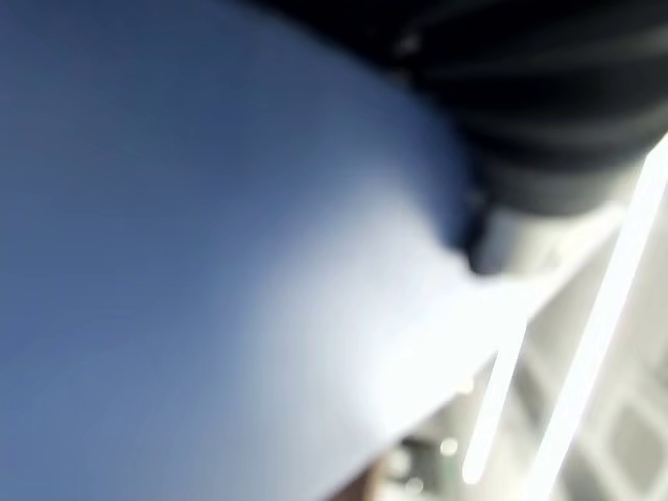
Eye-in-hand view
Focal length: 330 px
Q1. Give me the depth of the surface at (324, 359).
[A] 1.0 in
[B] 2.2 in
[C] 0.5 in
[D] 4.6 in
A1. [D] 4.6 in

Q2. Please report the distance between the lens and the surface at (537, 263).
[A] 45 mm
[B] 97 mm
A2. [B] 97 mm

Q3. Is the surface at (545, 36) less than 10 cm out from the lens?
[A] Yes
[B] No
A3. [A] Yes

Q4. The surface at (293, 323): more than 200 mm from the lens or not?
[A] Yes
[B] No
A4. [B] No

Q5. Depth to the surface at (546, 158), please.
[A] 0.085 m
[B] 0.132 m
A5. [A] 0.085 m

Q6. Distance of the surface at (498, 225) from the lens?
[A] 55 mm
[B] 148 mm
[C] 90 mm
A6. [C] 90 mm

